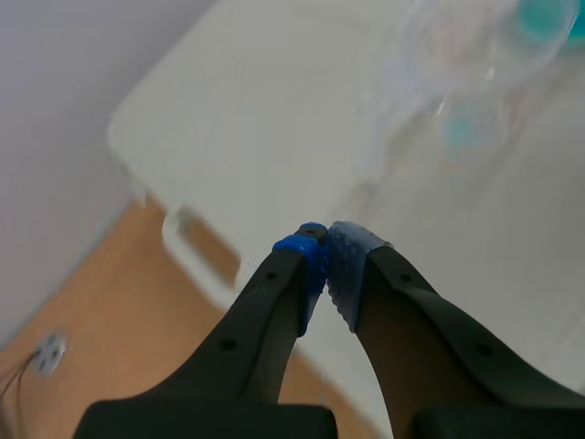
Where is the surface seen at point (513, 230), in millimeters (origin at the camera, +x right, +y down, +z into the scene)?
(142, 2, 233)

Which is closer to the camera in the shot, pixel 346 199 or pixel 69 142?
pixel 346 199

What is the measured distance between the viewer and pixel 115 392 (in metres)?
0.568

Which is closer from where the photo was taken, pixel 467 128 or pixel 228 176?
pixel 467 128

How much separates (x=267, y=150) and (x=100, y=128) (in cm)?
43.9

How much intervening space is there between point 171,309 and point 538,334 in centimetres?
51.9

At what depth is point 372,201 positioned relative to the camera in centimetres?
27.9

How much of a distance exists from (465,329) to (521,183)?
21.3cm

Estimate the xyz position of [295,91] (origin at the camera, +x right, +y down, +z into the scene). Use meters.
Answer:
(0.000, -0.135, 0.358)

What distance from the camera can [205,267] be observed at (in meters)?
0.369

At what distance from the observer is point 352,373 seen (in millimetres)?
242

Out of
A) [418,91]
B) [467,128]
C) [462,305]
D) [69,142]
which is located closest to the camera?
[462,305]

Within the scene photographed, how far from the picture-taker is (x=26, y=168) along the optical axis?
58.1cm

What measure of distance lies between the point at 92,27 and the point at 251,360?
651mm

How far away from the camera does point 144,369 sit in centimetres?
56.4

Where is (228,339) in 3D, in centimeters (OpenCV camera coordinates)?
(-1.4, 2.3, 7.2)

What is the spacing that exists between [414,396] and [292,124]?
0.296 metres

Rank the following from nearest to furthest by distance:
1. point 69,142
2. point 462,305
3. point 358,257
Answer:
1. point 358,257
2. point 462,305
3. point 69,142

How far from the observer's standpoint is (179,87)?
1.416 feet

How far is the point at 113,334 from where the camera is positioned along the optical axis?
0.613 metres

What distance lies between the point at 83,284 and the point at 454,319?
0.760m

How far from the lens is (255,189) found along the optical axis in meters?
0.328

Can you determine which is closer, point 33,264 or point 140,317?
point 140,317
